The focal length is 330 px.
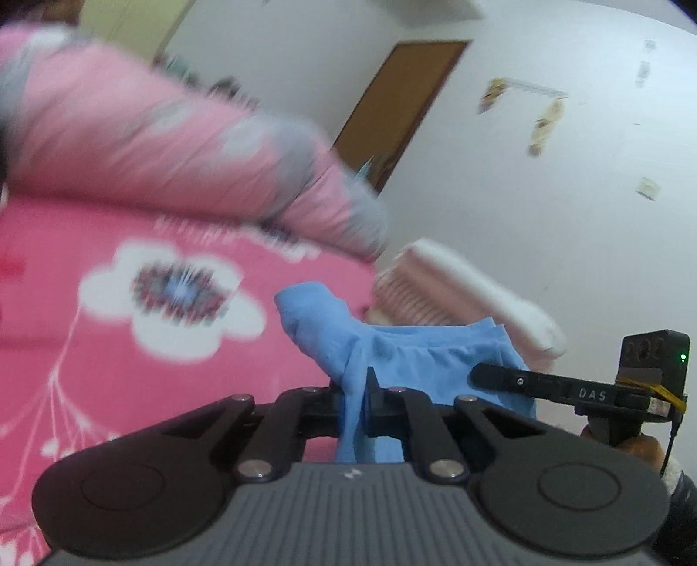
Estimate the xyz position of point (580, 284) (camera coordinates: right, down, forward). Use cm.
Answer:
(92.4, -5.4, 107.4)

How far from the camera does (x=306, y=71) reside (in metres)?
2.065

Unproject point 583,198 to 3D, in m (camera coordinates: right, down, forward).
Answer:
(0.999, -0.431, 1.087)

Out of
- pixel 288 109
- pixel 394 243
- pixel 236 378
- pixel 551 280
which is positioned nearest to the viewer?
pixel 236 378

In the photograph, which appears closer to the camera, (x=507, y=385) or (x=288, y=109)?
(x=507, y=385)

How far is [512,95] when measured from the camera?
137.4 cm

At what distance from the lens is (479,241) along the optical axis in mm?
1465

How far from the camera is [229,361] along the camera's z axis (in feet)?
1.049

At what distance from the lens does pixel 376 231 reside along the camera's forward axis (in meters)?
0.965

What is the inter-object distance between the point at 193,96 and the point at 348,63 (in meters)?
2.278

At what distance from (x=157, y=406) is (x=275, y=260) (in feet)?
1.435

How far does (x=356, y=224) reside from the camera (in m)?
0.895

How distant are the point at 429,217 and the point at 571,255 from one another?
32.15 inches

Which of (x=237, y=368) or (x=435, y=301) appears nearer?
(x=237, y=368)

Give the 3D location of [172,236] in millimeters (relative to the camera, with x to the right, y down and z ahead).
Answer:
(-290, -100, 463)

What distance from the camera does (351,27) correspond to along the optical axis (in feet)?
6.429

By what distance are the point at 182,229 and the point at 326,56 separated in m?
2.370

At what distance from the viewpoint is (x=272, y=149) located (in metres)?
0.606

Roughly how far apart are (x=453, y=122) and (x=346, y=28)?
1336 millimetres

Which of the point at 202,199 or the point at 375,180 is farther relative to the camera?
the point at 375,180

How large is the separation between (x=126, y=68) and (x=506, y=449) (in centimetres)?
70.4

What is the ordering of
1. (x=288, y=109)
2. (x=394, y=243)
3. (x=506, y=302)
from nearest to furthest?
(x=506, y=302), (x=394, y=243), (x=288, y=109)

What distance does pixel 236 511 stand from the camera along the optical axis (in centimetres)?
4.6
